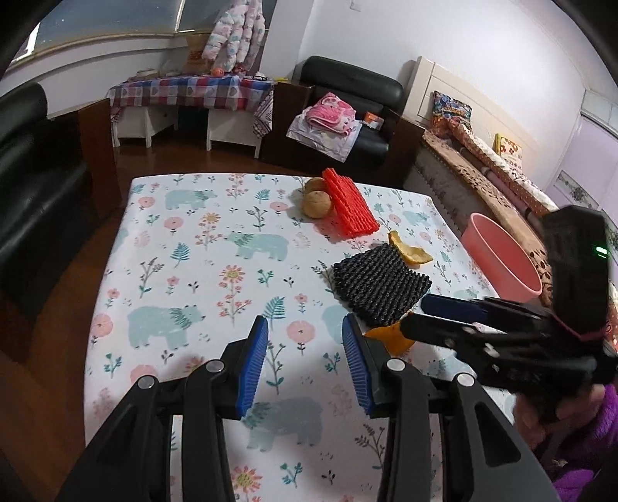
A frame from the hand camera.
* **closest to lens, point (440, 314) or point (365, 167):** Point (440, 314)
* **point (393, 395) to point (418, 75) dist:** 85 in
* **viewer distance to point (120, 341):** 5 in
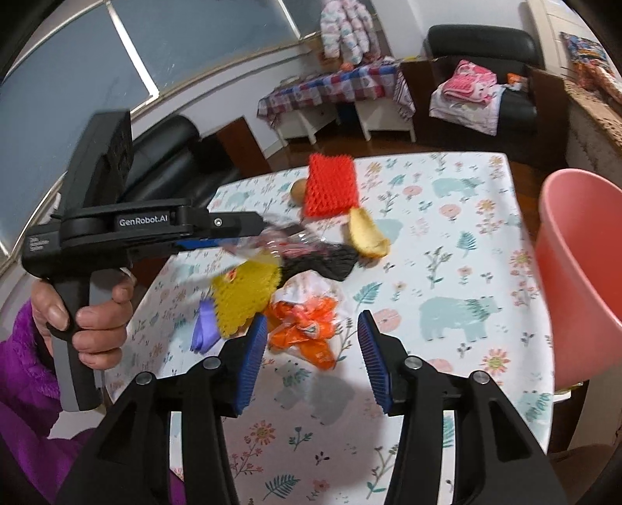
* **closest to lens, point (457, 168) or point (426, 284):** Point (426, 284)
* **point (154, 142) to point (439, 126) dist:** 68 in
* **viewer distance to point (449, 316):** 6 in
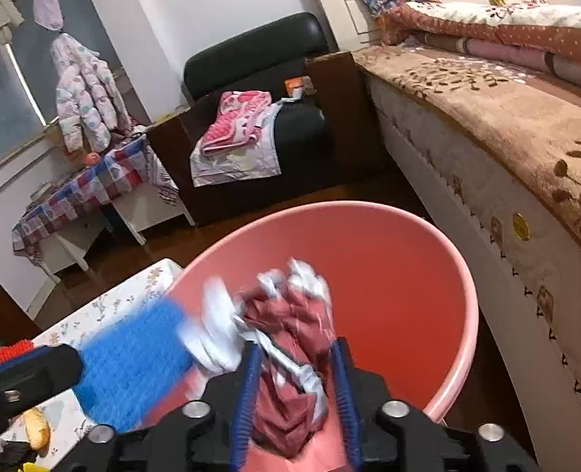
* **closest to lens, point (99, 113) or point (481, 50):** Point (481, 50)
* **point (481, 50) to point (50, 235) dist:** 89 in
* **viewer distance to point (348, 60):** 42 in
